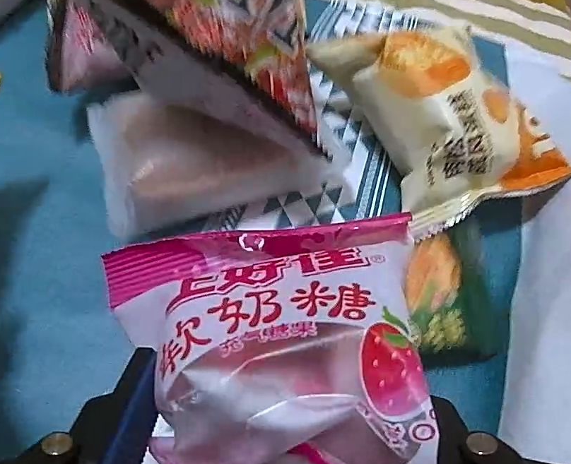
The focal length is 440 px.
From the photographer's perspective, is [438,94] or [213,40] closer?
[213,40]

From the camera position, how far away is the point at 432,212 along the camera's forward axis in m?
0.170

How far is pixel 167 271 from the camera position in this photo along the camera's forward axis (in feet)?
0.422

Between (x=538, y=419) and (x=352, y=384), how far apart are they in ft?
0.234

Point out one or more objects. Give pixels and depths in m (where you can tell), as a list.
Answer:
- pink strawberry candy bag (265, 332): 0.105 m
- clear pack (180, 169)
- cream orange bag (463, 120): 0.167 m
- green bag (449, 304): 0.150 m
- blurred red-and-white bag (194, 14): 0.131 m

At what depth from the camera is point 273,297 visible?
11.4 centimetres

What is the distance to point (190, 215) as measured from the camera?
0.589ft

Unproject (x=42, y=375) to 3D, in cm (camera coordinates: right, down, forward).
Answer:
(-9.5, 5.6, 14.4)

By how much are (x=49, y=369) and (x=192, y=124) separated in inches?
4.54

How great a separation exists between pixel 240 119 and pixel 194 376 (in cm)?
9.8

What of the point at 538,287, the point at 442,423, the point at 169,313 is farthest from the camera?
the point at 538,287

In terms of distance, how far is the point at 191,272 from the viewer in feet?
0.421

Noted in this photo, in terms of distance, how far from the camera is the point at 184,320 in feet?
0.368

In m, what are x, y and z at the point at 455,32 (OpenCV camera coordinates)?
(0.084, -0.098, 0.186)

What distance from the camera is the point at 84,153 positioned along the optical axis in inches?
8.01

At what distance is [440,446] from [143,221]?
137 mm

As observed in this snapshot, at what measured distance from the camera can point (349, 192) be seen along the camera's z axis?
198 millimetres

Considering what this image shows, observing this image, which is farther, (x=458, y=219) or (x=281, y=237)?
(x=458, y=219)
